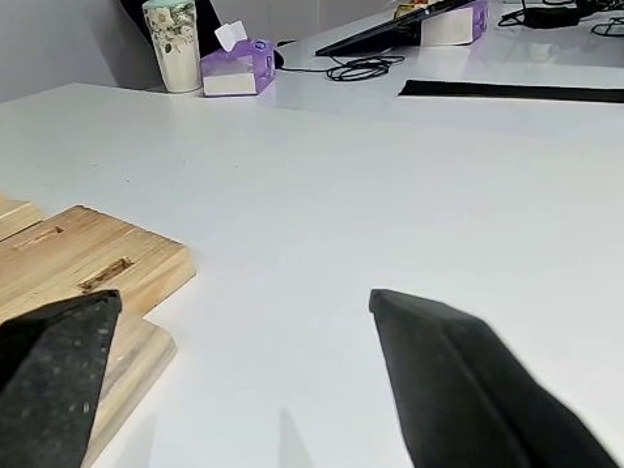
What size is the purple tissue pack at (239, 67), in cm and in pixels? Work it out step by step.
Actual span ≈ 12.1 cm
Opposite edges: (201, 69), (273, 66)
Span in pixels = √((273 − 201)² + (69 − 66)²) = 72 px
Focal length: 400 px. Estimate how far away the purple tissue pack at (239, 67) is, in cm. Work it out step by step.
Depth = focal length × actual span ÷ span in pixels = 400 × 12.1 ÷ 72 = 67.2 cm
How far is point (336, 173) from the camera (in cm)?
38.1
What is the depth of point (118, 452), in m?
0.18
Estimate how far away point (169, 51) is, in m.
0.68
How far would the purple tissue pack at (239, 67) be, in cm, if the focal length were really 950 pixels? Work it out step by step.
Depth = focal length × actual span ÷ span in pixels = 950 × 12.1 ÷ 72 = 159.7 cm
